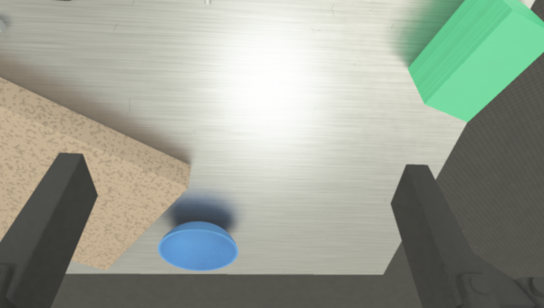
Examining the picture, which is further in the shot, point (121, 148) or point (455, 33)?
point (121, 148)

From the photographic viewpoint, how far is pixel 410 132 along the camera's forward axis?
397mm

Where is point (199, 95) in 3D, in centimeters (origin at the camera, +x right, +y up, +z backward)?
(-6.5, 5.3, -35.6)

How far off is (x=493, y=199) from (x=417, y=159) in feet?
5.640

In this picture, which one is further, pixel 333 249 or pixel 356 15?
pixel 333 249

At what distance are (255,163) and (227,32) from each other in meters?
0.155

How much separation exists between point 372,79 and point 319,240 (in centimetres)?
26.6

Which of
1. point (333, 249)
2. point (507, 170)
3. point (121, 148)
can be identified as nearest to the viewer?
point (121, 148)

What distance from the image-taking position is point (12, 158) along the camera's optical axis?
361 millimetres

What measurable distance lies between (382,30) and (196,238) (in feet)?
1.138

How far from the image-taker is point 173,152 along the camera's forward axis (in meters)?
0.407

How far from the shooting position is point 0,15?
0.977 ft

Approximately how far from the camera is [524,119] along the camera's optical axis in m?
1.509

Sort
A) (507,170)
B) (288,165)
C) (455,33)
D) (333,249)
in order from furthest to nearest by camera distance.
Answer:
(507,170)
(333,249)
(288,165)
(455,33)

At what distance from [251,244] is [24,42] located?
0.354 meters

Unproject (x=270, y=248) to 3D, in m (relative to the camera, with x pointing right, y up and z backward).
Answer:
(-0.003, -0.131, -0.547)

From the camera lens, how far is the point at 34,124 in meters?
0.333

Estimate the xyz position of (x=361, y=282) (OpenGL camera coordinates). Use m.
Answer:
(0.557, -0.796, -2.441)

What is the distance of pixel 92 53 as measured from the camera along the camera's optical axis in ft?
1.060

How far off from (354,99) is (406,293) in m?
2.542

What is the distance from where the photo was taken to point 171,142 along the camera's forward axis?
39.6 cm

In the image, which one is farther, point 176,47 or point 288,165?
point 288,165

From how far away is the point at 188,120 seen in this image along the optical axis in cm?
37.7
